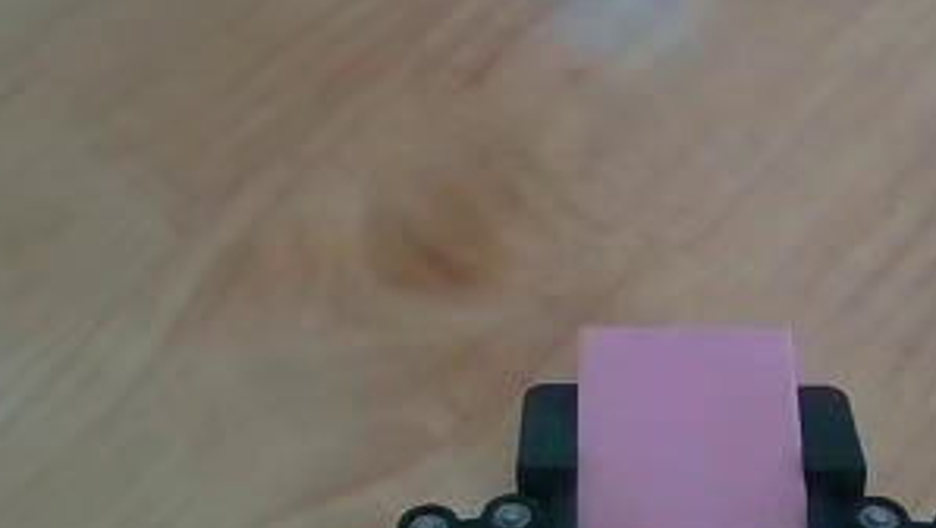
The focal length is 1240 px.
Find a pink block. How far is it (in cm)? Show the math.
Position in the image: (689, 473)
Opposite edges: (579, 468), (799, 468)
Size in the image = 799 - 579 = 220 px
True size ≈ 2.8 cm
Depth = focal length * true size / size in the image = 1240 * 2.8 / 220 = 15.8 cm
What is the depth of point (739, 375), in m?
0.17
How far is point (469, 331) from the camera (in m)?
0.24
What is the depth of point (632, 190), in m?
0.26
